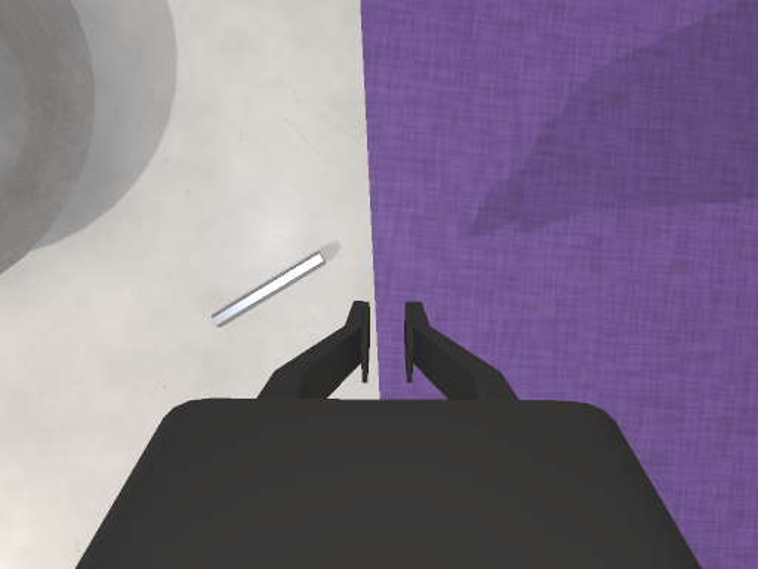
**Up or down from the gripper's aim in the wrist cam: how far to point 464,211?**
Approximately 21 millimetres up.

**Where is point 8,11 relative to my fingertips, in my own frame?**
169 millimetres left, 105 millimetres up and 85 millimetres forward to get there.

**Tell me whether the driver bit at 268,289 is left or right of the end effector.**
Left, no doubt.

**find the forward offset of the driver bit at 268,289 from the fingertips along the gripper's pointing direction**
34 millimetres from the fingertips.

